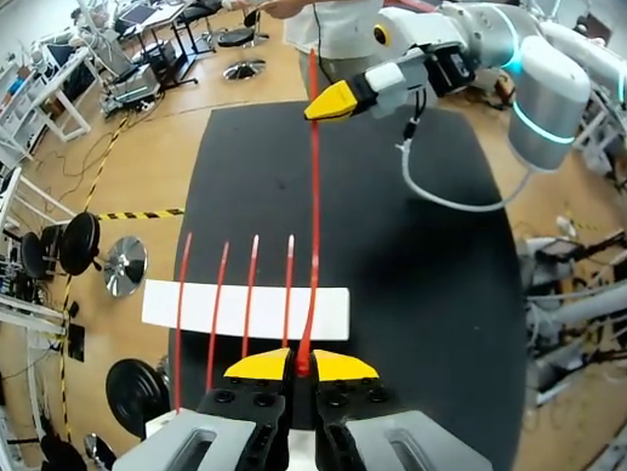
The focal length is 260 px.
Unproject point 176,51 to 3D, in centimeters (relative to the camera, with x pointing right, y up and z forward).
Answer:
(-149.0, 205.2, 199.6)

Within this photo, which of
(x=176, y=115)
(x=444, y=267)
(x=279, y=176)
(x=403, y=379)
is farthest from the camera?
(x=176, y=115)

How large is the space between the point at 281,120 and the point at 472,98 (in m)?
2.11

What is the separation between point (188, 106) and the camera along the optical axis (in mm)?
1719

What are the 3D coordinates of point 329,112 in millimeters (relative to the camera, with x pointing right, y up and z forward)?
(15, 111, 213)

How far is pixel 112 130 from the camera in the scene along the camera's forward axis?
1709 millimetres

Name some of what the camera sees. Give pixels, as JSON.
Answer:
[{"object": "red tape", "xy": [314, 183]}]

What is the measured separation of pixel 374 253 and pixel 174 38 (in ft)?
12.17

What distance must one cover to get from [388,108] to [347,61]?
579 millimetres

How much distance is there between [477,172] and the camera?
0.49m

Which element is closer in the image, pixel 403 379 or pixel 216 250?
pixel 403 379

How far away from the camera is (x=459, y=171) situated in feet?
1.62

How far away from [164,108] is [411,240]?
7.345ft

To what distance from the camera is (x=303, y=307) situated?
293mm

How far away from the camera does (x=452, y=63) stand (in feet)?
0.62

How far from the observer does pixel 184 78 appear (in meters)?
1.91

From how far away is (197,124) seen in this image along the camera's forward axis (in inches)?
63.70

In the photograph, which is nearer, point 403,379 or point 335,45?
point 403,379
